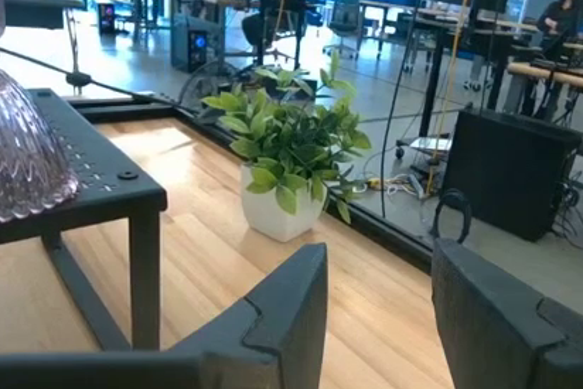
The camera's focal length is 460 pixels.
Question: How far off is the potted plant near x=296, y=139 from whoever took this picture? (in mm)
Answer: 414 millimeters.

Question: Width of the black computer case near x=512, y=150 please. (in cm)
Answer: 56.5 centimeters.

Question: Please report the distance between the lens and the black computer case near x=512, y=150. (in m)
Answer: 2.234 meters.

